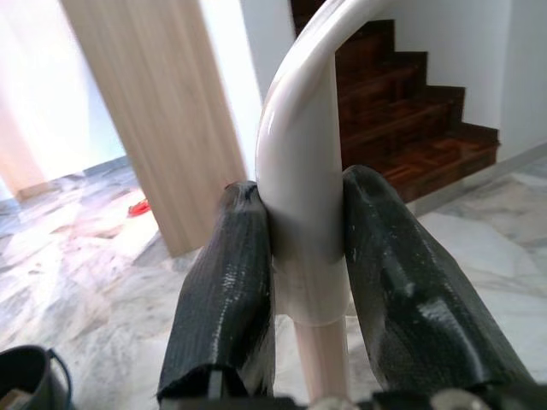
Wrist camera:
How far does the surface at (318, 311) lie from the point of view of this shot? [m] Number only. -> 0.102
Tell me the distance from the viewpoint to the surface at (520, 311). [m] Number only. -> 0.935
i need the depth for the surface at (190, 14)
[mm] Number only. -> 1222
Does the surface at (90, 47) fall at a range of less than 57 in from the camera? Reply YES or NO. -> YES
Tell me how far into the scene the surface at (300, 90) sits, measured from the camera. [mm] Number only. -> 67
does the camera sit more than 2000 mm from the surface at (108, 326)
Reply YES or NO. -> NO
